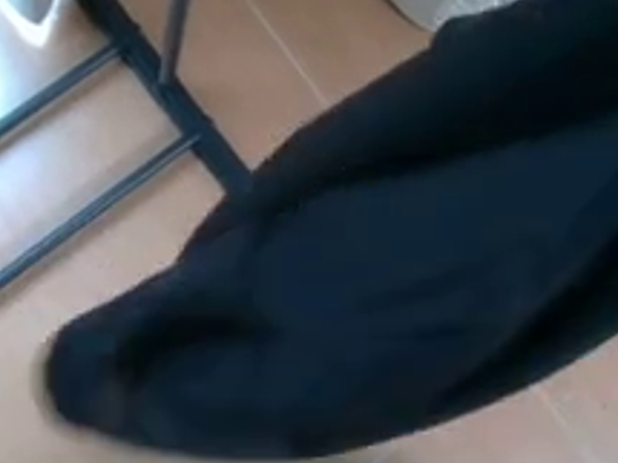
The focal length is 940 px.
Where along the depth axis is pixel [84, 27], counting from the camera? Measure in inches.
52.6
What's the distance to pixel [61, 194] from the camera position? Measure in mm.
1278
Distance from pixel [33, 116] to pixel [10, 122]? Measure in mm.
34
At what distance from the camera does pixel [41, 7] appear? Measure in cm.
129.6
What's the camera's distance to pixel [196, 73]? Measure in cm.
135.9
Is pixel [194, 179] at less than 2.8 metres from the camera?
Yes
